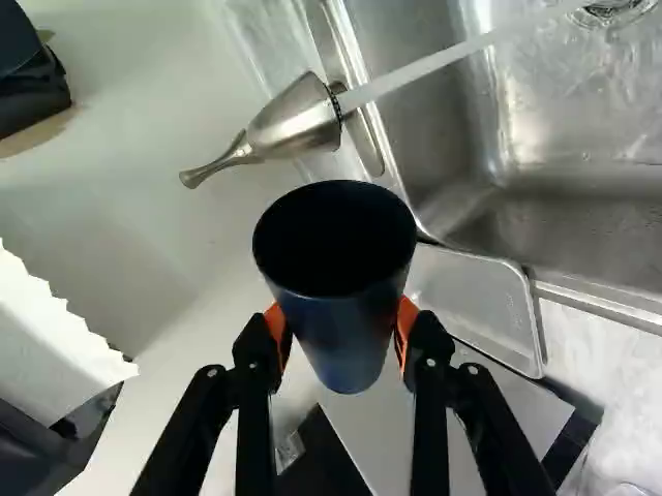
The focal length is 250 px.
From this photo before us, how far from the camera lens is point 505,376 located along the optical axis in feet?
1.352

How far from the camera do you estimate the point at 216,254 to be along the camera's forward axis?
44.7cm

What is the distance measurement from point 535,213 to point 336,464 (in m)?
0.523

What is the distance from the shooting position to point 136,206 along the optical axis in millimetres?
375

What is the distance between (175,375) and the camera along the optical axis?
45.5cm

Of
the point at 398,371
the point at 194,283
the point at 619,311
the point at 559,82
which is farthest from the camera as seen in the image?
the point at 398,371

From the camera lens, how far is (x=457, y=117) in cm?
41.4

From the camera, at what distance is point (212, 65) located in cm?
38.3

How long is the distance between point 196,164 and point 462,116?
451 mm

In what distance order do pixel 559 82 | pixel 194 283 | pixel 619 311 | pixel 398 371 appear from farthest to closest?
pixel 398 371 → pixel 194 283 → pixel 559 82 → pixel 619 311

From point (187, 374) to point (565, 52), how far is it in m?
0.773

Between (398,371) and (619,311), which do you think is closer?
(619,311)

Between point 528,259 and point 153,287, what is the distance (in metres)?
0.554

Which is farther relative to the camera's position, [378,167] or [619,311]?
[378,167]

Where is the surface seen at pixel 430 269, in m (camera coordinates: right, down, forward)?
(0.174, 0.022, 0.481)

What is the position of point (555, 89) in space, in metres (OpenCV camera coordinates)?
(0.299, -0.235, 0.335)

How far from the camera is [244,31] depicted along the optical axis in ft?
1.219

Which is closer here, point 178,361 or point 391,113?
point 391,113

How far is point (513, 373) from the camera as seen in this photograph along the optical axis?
0.412m

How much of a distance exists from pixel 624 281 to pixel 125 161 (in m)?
0.630

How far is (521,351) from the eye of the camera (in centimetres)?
40.7

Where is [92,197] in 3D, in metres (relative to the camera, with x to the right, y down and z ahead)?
(-0.355, -0.086, 0.348)

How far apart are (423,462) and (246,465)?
0.061 metres
